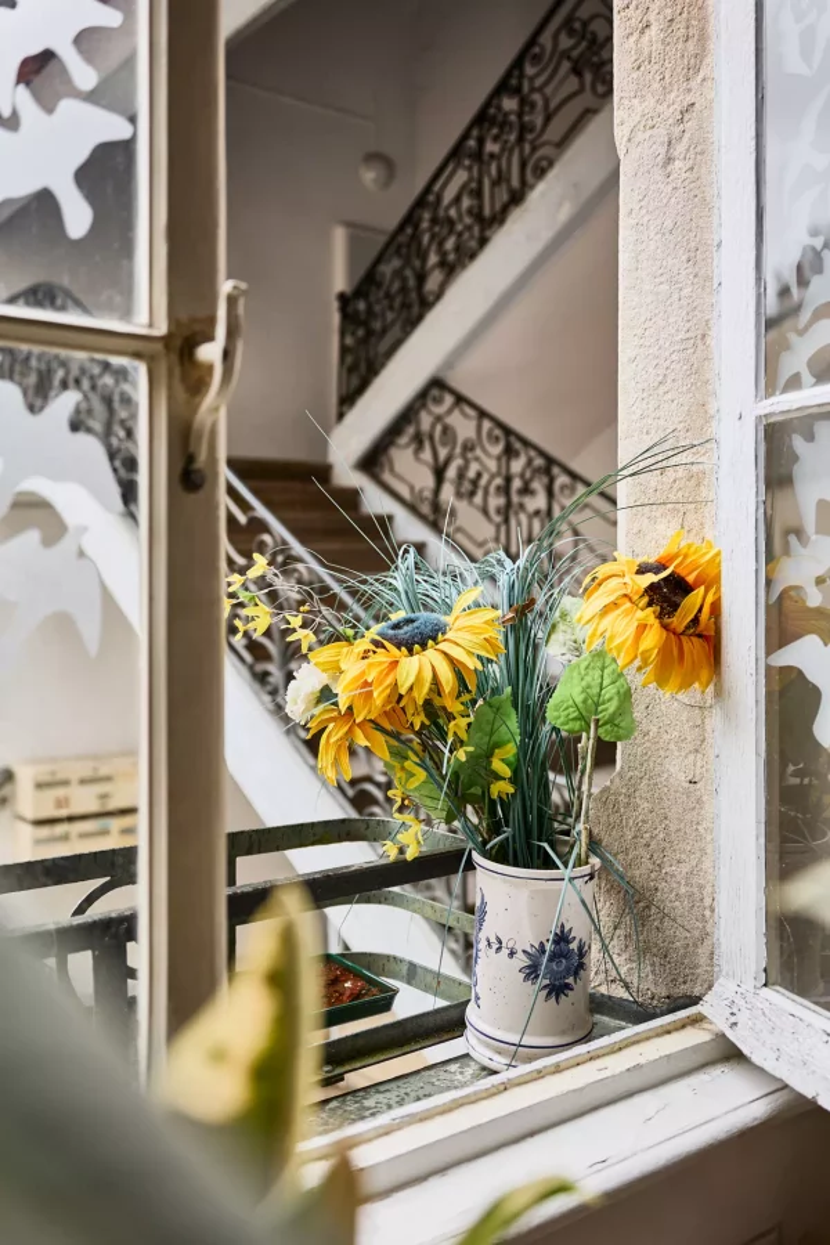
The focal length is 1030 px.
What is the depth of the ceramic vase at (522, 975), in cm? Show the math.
Edge pixels: (537, 869), (526, 1063)
True span ≈ 19.8 cm
Span in the image = √((537 − 526)² + (1063 − 869)²) = 194 px
Depth = focal length × true span ÷ span in the image = 1030 × 19.8 ÷ 194 = 105.1 cm
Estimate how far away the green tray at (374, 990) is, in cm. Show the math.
Edge pixels: (325, 1006), (392, 1006)
True span ≈ 7.3 cm
Span in the image = 392 − 325 = 67 px
Depth = focal length × true span ÷ span in the image = 1030 × 7.3 ÷ 67 = 112.2 cm
